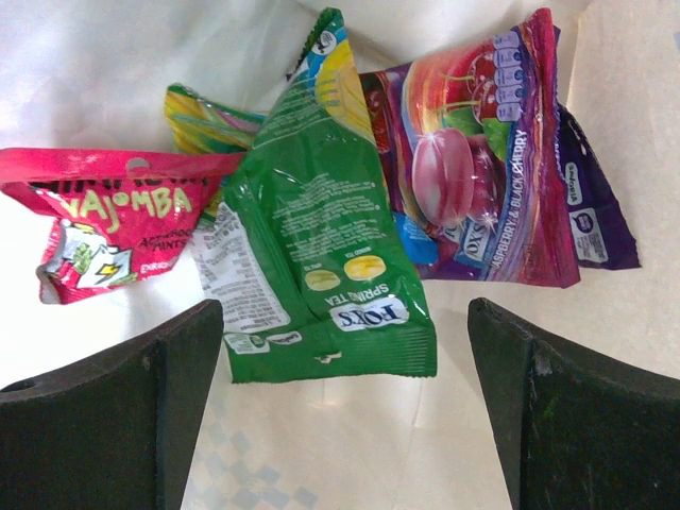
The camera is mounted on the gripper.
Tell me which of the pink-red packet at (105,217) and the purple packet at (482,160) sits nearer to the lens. The pink-red packet.
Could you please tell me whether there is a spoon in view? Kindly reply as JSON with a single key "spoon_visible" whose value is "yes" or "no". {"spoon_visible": "no"}
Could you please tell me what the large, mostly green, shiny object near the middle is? It is a Fox's packet labelled "Spring Tea".
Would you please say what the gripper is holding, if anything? The gripper isn't holding anything, as its jaws are open and empty.
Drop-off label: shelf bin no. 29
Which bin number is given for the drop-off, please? Bin no. 29
